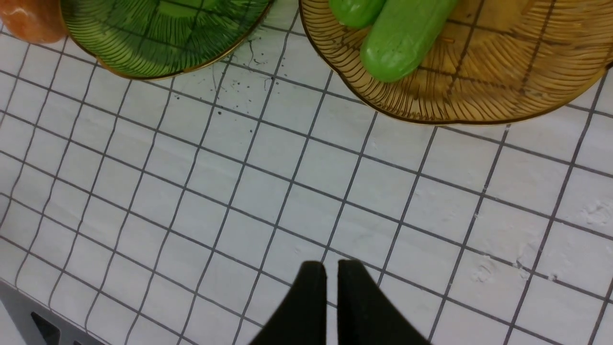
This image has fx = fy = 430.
<question>depth of the spot at <1, 140>
(Unit: cm) Number only.</question>
<answer>47.1</answer>
<question>Is the spot at <29, 281> nearer to the camera than the spot at <516, 286>, or the other way round?</question>
<answer>spot at <516, 286></answer>
<question>What is the depth value of the spot at <311, 235>? (Unit: cm) Number only.</question>
<answer>36.1</answer>
<question>What's the camera depth reading for the spot at <374, 264>? (Unit: cm) Number only.</question>
<answer>34.5</answer>
<question>Tell me the distance between the spot at <1, 140> and the spot at <311, 235>. (Unit: cm) Number only.</question>
<answer>36.5</answer>
<question>how far apart the spot at <361, 75> and the spot at <374, 264>
(Unit: cm) Number only.</question>
<answer>15.2</answer>
